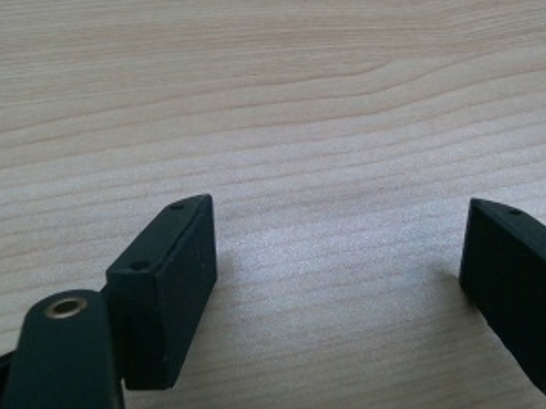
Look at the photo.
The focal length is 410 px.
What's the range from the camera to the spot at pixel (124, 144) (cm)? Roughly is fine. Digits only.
13
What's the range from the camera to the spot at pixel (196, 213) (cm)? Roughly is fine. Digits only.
8
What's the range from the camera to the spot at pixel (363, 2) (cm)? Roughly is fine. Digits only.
16
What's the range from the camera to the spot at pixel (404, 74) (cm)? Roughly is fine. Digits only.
14
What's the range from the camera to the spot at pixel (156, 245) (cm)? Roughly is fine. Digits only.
7
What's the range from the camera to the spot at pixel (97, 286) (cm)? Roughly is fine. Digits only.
11
